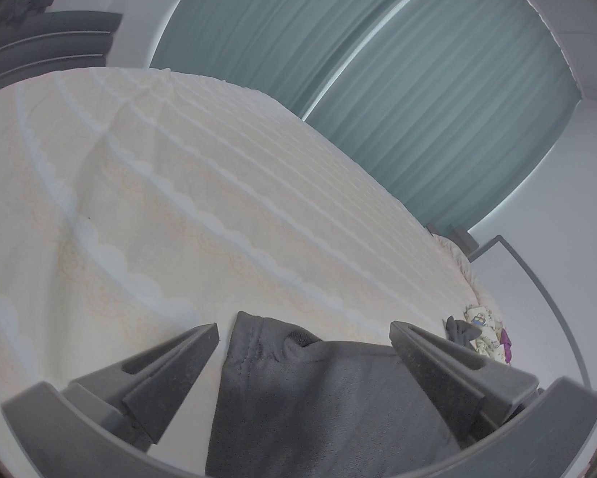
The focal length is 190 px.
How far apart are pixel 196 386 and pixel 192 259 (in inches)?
3.25

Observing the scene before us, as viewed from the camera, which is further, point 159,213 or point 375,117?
point 375,117

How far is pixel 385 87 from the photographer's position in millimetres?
971

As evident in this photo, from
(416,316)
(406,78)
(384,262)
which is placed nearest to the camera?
(416,316)

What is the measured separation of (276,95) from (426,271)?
1.411 meters

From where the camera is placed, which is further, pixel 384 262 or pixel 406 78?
pixel 406 78

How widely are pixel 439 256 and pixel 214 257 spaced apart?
39.88 inches

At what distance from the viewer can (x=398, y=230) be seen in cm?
56.8

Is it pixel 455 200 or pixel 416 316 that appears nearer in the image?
pixel 416 316

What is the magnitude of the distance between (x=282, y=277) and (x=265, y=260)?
0.84 inches

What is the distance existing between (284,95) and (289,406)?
1.530 meters

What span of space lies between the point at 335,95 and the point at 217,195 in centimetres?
133.7

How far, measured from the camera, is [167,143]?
18.0cm

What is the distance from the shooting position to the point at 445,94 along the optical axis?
0.876m

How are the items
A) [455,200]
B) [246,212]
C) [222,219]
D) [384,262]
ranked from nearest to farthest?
[222,219] < [246,212] < [384,262] < [455,200]

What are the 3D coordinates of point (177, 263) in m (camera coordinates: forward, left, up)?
(0.115, 0.083, -0.017)

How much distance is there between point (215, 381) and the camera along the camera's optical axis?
0.084m

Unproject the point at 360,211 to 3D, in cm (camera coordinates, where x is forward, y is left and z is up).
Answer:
(42.7, -14.6, 6.4)

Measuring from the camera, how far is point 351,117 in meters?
1.141

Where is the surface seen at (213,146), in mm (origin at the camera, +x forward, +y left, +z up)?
(234, 121, 130)

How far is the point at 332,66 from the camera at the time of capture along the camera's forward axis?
96.0cm

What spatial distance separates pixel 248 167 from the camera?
0.826 feet

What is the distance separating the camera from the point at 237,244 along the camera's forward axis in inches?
6.19
